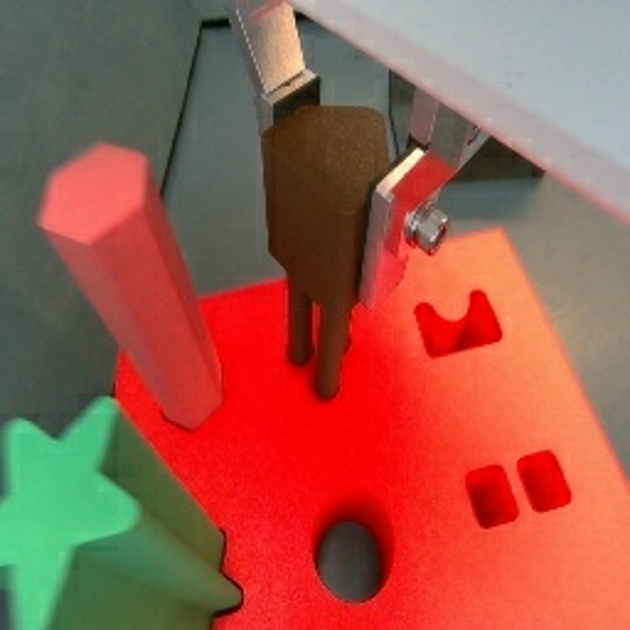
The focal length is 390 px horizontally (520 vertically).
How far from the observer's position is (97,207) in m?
0.110

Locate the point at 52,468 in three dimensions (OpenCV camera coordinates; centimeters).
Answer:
(-5.2, 2.3, 7.7)

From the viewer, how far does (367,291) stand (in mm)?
138

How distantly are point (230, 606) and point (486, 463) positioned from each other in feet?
0.389

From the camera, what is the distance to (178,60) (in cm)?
39.5

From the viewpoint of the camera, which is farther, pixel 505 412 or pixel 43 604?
pixel 505 412

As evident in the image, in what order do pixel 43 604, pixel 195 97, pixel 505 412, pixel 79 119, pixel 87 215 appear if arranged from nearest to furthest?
pixel 43 604 < pixel 87 215 < pixel 505 412 < pixel 79 119 < pixel 195 97

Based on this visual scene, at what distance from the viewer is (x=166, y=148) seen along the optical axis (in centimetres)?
34.6

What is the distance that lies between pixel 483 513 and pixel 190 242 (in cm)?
24.7

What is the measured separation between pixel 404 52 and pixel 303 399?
0.135 metres

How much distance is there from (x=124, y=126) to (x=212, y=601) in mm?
291

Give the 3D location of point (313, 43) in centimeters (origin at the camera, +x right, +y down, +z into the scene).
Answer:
(0.7, -23.3, 43.3)

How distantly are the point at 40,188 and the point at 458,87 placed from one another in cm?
27.3

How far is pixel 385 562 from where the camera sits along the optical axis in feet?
0.591

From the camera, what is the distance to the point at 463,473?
171mm

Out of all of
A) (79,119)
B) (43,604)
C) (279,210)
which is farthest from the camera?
(79,119)

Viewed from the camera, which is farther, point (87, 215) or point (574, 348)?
point (574, 348)

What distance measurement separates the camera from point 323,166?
128mm

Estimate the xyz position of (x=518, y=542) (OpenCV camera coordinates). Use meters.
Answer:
(0.087, 0.070, 0.158)

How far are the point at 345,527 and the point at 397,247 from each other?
13.3 centimetres

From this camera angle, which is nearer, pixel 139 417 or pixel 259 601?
pixel 259 601

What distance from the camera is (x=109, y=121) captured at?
0.308 metres

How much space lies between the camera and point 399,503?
0.168 metres
